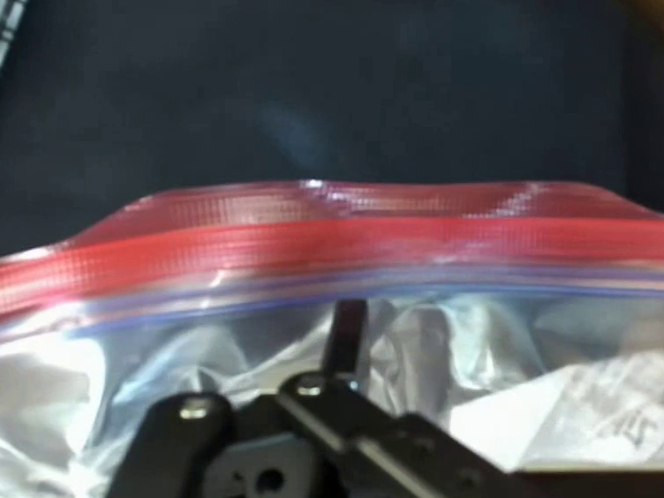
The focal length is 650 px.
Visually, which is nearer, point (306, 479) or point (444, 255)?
point (306, 479)

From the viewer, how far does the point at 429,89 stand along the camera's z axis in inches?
7.23

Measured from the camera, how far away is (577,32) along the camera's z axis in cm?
19.4

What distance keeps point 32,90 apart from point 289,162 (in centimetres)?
5.9

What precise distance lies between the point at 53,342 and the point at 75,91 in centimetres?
5.7

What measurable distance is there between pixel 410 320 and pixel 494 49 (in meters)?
0.08

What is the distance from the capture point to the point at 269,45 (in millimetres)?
172

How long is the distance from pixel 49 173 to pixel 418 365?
101 mm

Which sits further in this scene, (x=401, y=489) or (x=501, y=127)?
(x=501, y=127)

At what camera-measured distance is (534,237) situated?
16.6cm

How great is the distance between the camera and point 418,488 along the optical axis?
8.2cm

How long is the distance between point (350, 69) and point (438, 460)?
0.12 metres

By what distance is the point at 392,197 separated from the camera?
0.577 ft

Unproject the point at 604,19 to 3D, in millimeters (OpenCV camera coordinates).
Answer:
(86, -73, 197)

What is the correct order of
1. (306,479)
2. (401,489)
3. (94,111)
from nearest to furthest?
(401,489)
(306,479)
(94,111)

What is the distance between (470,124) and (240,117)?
6.5 cm

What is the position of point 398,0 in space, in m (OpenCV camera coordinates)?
(0.019, -0.069, 0.180)

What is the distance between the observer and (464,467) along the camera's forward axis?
8.5 cm

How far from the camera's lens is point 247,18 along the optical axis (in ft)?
0.56

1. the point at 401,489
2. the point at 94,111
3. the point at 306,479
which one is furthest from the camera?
the point at 94,111

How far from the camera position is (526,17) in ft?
0.62

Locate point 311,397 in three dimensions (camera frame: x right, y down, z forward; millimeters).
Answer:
(-3, 26, 113)

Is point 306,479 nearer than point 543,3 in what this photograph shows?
Yes
